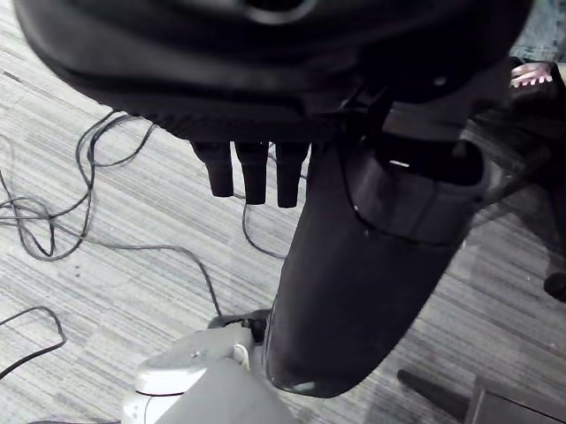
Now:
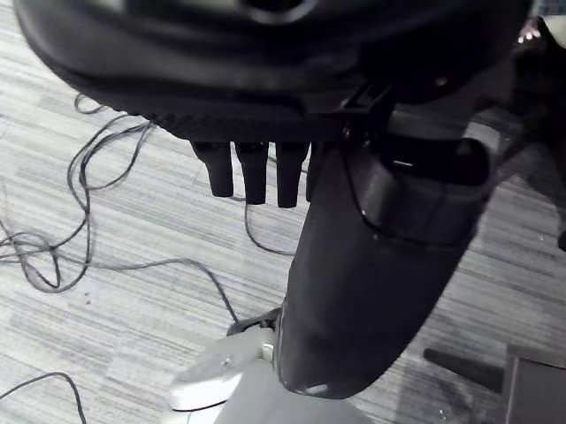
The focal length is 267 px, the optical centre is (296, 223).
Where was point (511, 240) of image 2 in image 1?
[499, 276]
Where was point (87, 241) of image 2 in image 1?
[86, 215]
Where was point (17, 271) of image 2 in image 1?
[13, 234]
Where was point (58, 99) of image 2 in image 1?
hidden
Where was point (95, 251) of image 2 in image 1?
[92, 226]
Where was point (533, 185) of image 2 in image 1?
[528, 225]
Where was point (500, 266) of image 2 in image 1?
[484, 299]
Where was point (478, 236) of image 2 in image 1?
[467, 267]
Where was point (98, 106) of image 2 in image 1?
hidden
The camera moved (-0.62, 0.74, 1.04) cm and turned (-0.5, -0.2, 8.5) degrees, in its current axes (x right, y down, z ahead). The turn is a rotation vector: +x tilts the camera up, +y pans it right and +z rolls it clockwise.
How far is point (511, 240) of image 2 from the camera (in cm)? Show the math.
In image 1: (499, 276)
Lens distortion: small
With the camera's turn undone = (499, 276) rotated by (0.5, 0.2, -8.5) degrees = (506, 243)
Shift in x = 506 - 511 = -5 px, too small to triangulate
Estimated depth ≈ 61.0 cm
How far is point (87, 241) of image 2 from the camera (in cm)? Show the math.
In image 1: (86, 215)
Lens distortion: small
With the camera's turn undone = (86, 215) rotated by (0.5, 0.2, -8.5) degrees = (88, 244)
Shift in y = 244 - 241 = 3 px, too small to triangulate
Estimated depth ≈ 57.2 cm
